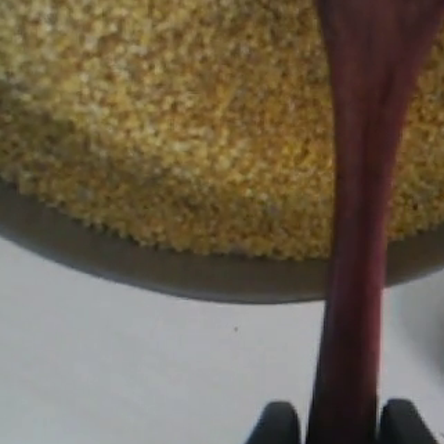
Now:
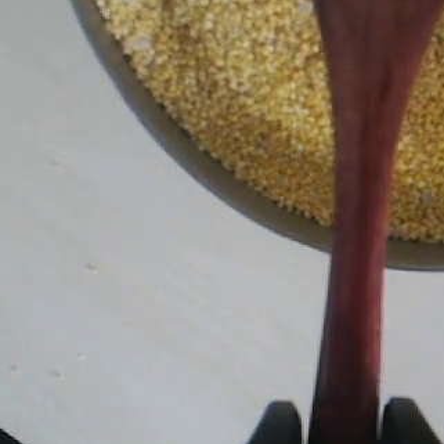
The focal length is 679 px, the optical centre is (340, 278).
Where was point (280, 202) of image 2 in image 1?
[85, 221]
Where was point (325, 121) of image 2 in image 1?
[133, 122]
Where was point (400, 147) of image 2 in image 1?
[234, 153]
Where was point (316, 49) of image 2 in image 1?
[114, 28]
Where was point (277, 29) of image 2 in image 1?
[55, 2]
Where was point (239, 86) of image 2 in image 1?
[9, 77]
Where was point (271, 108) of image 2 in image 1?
[57, 106]
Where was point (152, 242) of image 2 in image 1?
out of view
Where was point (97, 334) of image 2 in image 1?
out of view
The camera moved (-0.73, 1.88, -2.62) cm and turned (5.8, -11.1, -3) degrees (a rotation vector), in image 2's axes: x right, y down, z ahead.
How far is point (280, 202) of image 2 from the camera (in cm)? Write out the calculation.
In image 1: (85, 221)
Lens distortion: small
With the camera's turn undone = (85, 221) rotated by (-5.8, 11.1, 3) degrees = (229, 282)
Parallax in y = 282 - 202 = 80 px
Pixels from centre = 282 - 278 = 4 px
Depth = (focal length * move down - pixels from centre * move ahead) / parallax = (679 * 1.88 - 4 * (-2.62)) / 80 = (1276.52 - (-10.48)) / 80 = 1287 / 80 = 16.1 cm
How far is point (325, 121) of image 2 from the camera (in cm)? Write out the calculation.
In image 1: (133, 122)
Lens distortion: small
With the camera's turn undone = (133, 122) rotated by (-5.8, 11.1, 3) degrees = (279, 191)
Parallax in y = 191 - 121 = 70 px
Pixels from centre = 191 - 278 = -87 px
Depth = (focal length * move down - pixels from centre * move ahead) / parallax = (679 * 1.88 - (-87) * (-2.62)) / 70 = (1276.52 - 227.94) / 70 = 1048.58 / 70 = 15.0 cm
